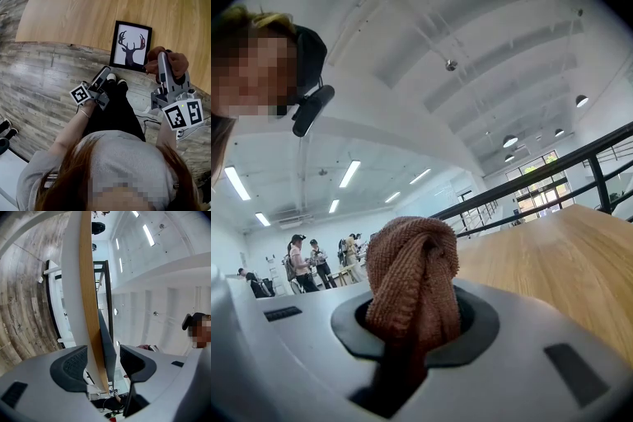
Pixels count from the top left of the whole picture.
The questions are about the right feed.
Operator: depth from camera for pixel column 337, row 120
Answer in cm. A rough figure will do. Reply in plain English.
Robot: The range from the camera to pixel column 337, row 120 is 92 cm.
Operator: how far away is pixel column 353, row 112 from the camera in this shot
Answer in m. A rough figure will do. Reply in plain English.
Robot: The camera sees pixel column 353, row 112 at a depth of 1.06 m.
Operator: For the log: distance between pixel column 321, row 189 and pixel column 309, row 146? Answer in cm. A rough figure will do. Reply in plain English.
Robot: Straight-line distance, pixel column 321, row 189 to pixel column 309, row 146: 265 cm.
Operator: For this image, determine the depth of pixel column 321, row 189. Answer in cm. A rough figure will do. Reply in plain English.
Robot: The distance from the camera to pixel column 321, row 189 is 433 cm.
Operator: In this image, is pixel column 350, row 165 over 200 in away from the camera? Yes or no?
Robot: no
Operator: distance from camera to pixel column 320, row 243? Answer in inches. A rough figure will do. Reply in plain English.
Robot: Pixel column 320, row 243 appears at a camera distance of 206 in.
